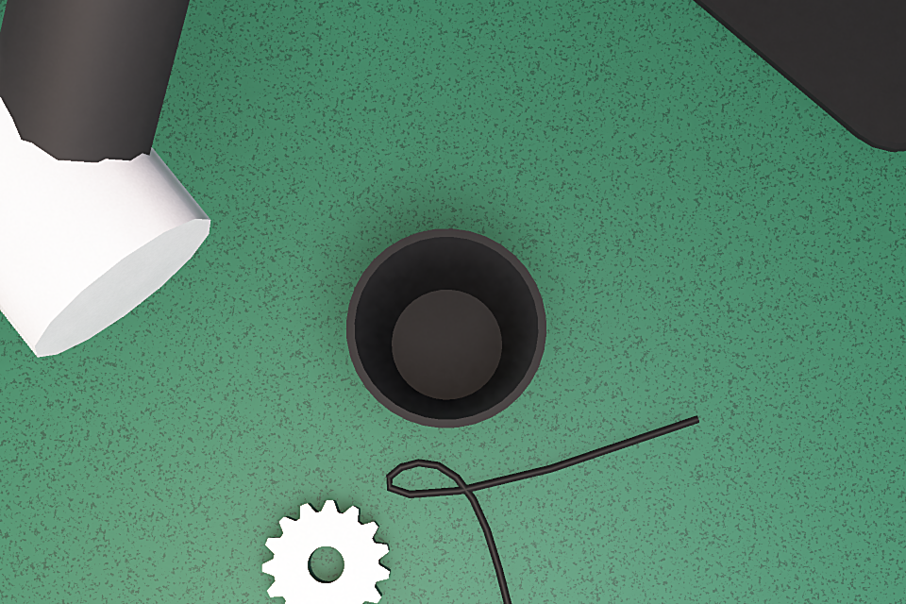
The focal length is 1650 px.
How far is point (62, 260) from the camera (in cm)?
39.0
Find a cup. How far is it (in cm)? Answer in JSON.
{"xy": [446, 327], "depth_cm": 66.2}
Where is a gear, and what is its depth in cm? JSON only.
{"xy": [337, 536], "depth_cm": 64.0}
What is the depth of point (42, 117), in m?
0.391
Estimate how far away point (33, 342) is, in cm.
40.2
